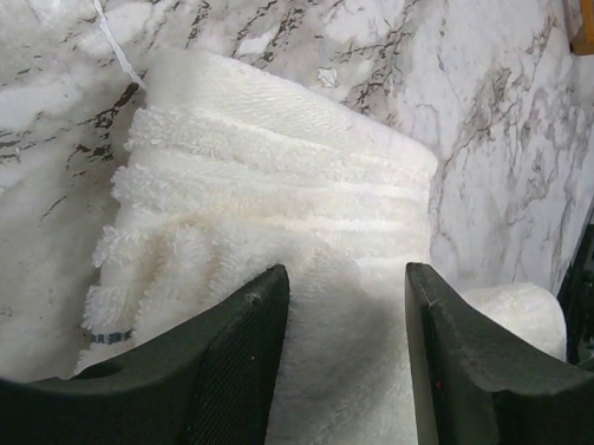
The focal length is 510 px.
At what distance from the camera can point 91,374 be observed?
0.077 m

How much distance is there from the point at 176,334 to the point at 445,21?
0.805 feet

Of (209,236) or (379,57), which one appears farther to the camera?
(379,57)

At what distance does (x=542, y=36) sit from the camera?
401mm

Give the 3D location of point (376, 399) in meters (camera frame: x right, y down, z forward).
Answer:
(0.026, 0.057, 0.163)

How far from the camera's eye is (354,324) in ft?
0.529

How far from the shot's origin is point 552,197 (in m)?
0.417

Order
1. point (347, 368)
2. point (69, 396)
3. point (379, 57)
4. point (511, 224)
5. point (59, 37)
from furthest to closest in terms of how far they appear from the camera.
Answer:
point (511, 224) → point (379, 57) → point (347, 368) → point (59, 37) → point (69, 396)

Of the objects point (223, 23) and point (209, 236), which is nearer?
point (209, 236)

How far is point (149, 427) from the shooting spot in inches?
2.34

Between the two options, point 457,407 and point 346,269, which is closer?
point 457,407

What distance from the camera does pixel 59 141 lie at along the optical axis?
0.426 ft

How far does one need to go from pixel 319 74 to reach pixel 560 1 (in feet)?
1.226

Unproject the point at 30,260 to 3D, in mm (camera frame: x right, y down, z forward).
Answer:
(-60, 8, 125)

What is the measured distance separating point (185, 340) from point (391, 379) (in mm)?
95

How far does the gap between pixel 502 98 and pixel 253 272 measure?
0.264 m

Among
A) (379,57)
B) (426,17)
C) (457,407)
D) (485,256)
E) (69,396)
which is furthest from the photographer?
(485,256)

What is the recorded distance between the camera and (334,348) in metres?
0.158

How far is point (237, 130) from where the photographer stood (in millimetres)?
147

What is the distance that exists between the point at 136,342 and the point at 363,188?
9.0cm

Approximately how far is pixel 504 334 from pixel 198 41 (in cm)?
12.2

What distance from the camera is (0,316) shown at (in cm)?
12.1

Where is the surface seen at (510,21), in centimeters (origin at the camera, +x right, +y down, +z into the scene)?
(15.5, -14.6, 34.9)
